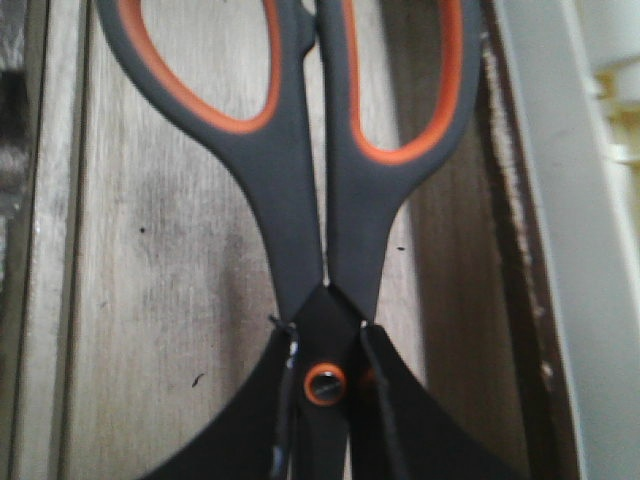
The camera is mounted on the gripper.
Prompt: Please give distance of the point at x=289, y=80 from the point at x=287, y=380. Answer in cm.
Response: approx 6.0 centimeters

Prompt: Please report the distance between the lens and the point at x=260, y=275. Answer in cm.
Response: 22.7 centimeters or so.

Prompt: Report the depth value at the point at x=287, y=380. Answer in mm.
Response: It's about 90 millimeters away.

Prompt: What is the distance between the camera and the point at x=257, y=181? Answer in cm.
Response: Roughly 10.6 centimeters.

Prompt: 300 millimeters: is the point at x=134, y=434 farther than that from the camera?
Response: Nope

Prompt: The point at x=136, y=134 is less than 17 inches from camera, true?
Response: Yep

